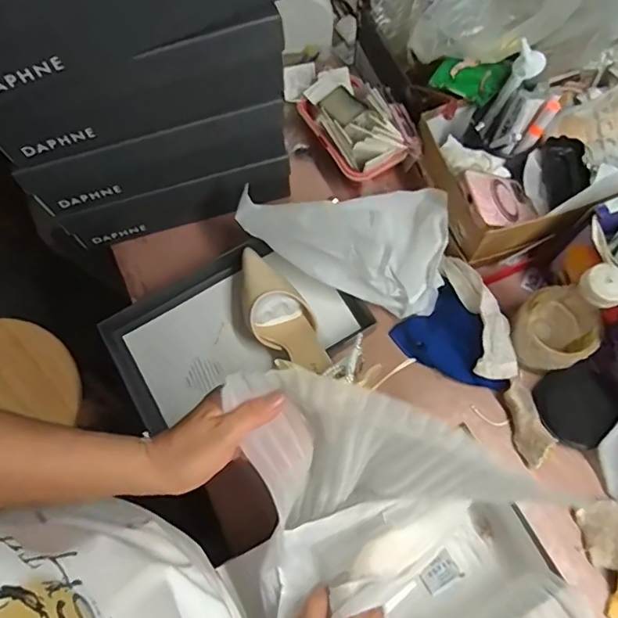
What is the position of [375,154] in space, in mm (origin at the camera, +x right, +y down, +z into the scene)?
(86, -201, 672)

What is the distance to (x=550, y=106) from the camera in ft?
1.971

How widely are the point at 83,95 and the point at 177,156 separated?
5.28 inches

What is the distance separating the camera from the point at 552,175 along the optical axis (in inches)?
27.51

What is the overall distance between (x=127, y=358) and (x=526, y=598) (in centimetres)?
52.5

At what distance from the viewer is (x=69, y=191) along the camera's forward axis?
0.604 m

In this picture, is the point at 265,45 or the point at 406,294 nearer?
the point at 265,45

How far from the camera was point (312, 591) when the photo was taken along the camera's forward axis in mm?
494

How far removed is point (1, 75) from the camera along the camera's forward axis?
1.397ft

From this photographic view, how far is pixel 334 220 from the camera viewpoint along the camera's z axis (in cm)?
55.1

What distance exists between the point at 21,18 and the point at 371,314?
1.470 ft

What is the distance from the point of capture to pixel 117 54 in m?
0.461

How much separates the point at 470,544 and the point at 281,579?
22.7 cm

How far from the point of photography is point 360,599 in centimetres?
46.3

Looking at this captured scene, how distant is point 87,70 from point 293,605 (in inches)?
20.71

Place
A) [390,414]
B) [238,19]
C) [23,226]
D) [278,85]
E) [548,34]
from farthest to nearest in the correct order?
[23,226] > [548,34] > [278,85] > [238,19] > [390,414]

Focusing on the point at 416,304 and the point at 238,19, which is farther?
the point at 416,304

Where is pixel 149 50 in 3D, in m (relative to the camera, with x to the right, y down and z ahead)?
(-0.146, -0.236, 0.472)

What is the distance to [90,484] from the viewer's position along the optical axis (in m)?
0.376

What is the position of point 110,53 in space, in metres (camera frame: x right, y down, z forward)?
(-0.175, -0.226, 0.458)

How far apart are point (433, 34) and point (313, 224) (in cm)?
31.9

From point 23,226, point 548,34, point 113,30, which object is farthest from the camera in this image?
point 23,226
